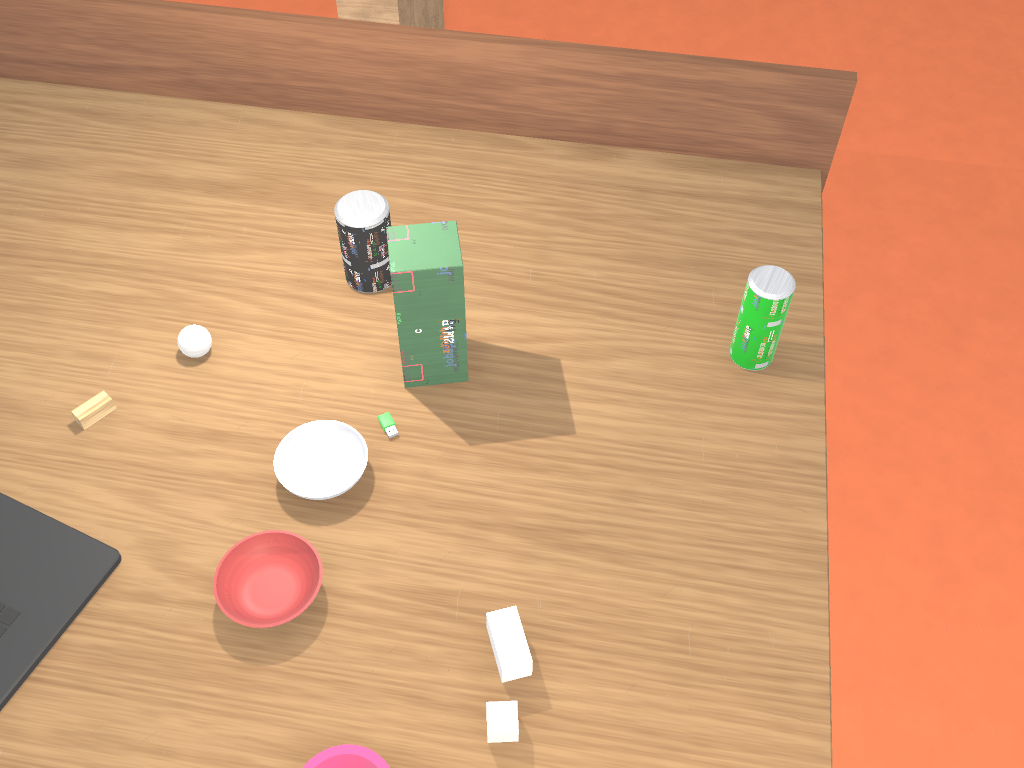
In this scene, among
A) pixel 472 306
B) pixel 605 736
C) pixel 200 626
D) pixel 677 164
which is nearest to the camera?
pixel 605 736

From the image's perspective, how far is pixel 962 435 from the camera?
1.974 metres

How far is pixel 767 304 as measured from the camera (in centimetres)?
117.1

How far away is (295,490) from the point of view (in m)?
1.141

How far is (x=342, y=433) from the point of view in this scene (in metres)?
1.186

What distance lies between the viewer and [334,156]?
1508 millimetres

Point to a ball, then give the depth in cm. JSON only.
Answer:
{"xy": [194, 341], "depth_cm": 124.7}

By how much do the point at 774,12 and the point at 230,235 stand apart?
6.461 feet

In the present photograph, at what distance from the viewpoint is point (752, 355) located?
1242mm

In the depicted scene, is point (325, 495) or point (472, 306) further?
point (472, 306)

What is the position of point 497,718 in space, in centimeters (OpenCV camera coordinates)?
(-1.3, 31.1, 97.3)

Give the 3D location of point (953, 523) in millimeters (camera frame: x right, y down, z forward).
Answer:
(782, 247, 1857)

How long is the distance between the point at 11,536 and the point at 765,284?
33.86 inches

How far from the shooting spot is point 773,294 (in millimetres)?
1163

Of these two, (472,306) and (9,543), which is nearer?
(9,543)

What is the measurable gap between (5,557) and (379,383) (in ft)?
1.450

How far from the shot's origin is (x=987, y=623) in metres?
1.739

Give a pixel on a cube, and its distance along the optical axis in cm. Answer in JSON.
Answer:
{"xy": [502, 721], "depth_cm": 97.1}

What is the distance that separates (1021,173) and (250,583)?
2.103 m
